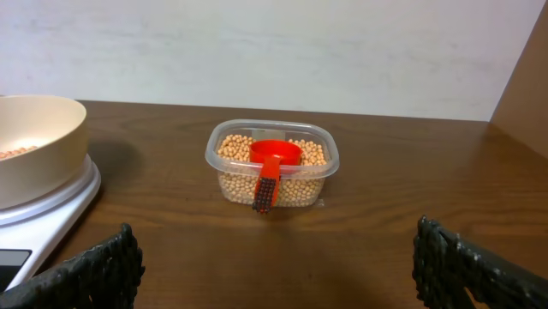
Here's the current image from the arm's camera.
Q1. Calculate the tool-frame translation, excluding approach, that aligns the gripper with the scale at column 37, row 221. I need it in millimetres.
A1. 238 left, 108 down

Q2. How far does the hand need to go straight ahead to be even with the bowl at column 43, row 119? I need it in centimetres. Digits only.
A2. 26.0

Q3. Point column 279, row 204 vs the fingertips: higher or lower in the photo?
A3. higher

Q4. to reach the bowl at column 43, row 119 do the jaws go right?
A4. no

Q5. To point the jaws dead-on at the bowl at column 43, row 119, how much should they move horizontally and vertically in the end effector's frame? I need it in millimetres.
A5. 291 left, 35 down

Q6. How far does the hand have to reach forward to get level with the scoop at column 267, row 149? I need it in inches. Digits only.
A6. 10.0

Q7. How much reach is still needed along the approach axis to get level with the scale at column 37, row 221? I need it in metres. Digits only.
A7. 0.151

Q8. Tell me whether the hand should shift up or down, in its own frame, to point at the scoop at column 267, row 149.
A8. down

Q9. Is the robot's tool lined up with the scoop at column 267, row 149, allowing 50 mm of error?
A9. no

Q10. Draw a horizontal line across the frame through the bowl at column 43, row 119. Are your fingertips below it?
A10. yes

